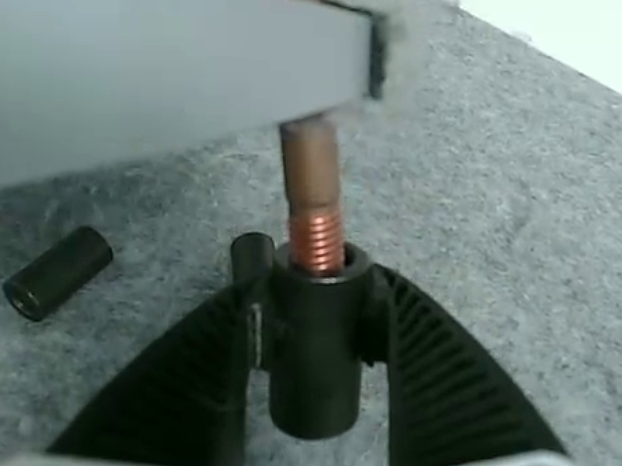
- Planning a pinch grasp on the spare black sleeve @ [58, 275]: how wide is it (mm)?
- Approx. 17 millimeters.
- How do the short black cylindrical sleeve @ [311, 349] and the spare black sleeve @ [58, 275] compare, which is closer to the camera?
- The short black cylindrical sleeve.
